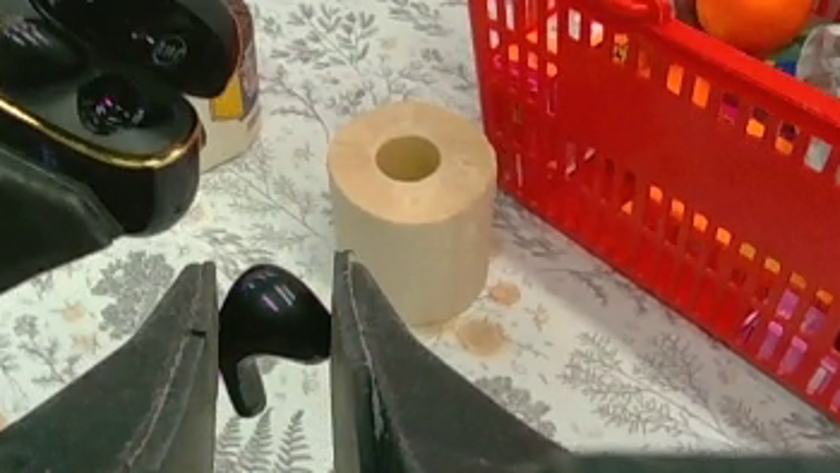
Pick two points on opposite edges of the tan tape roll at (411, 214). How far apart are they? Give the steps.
Real span ≈ 9.7 cm
Edges: (334, 214), (493, 214)
Span in pixels = 493 - 334 = 159 px
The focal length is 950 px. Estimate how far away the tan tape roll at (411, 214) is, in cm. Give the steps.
Depth = focal length * real span / span in pixels = 950 * 9.7 / 159 = 58.0 cm
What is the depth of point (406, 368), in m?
0.099
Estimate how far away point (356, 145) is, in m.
0.601
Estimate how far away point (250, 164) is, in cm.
74.9
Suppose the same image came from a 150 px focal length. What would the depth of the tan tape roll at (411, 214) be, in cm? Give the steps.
Depth = focal length * real span / span in pixels = 150 * 9.7 / 159 = 9.2 cm
